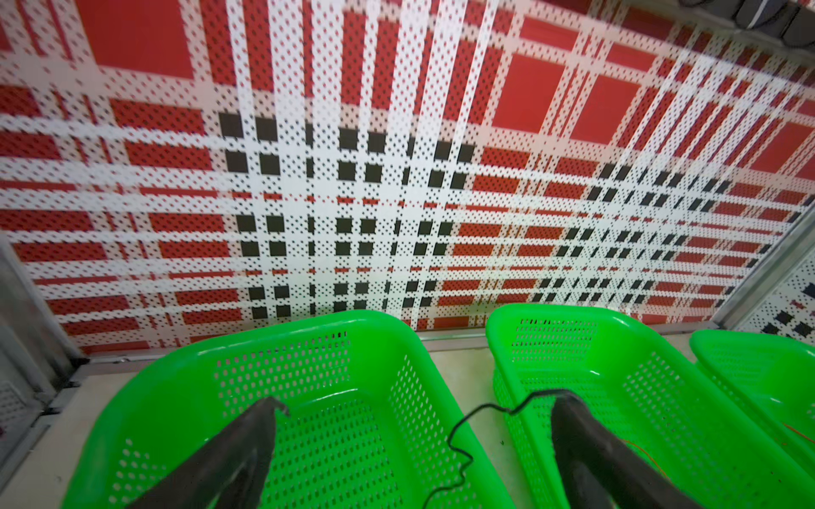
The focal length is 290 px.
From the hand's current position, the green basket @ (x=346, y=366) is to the left.
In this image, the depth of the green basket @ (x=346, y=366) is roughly 348 millimetres.
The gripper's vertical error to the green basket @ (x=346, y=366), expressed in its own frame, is 186 millimetres down.
